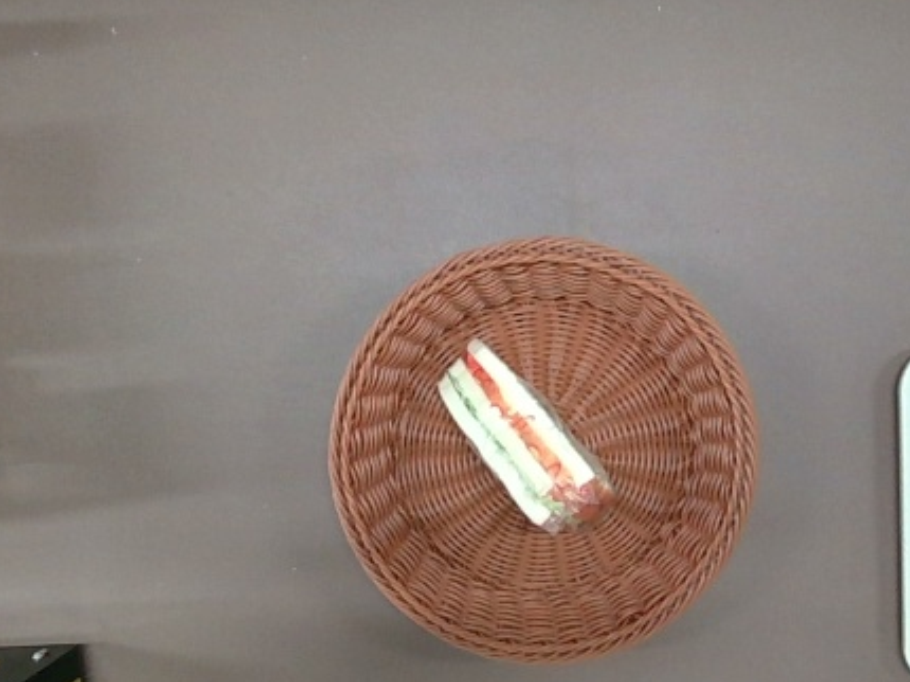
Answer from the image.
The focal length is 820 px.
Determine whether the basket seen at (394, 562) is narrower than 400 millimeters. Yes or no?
yes

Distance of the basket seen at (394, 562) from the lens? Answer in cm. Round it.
about 59 centimeters

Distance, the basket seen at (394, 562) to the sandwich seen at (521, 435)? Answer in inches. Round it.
about 6 inches

